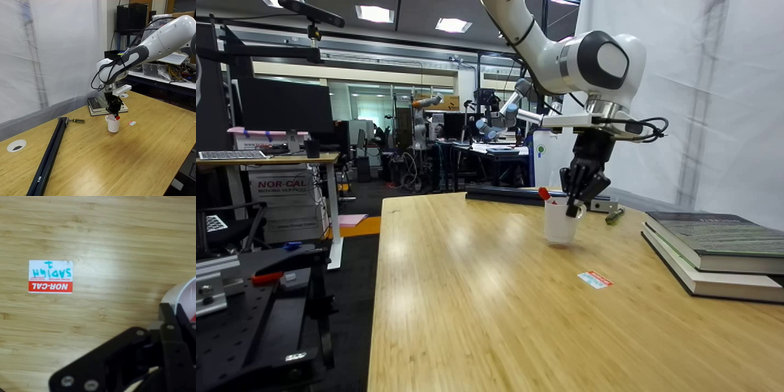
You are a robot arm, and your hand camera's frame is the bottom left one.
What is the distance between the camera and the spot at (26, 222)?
0.267 metres
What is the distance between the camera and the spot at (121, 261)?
0.253 metres
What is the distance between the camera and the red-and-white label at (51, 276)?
0.264 metres
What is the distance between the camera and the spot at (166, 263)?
0.245 metres
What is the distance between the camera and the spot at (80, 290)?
0.260 metres
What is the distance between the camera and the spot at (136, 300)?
0.251 metres
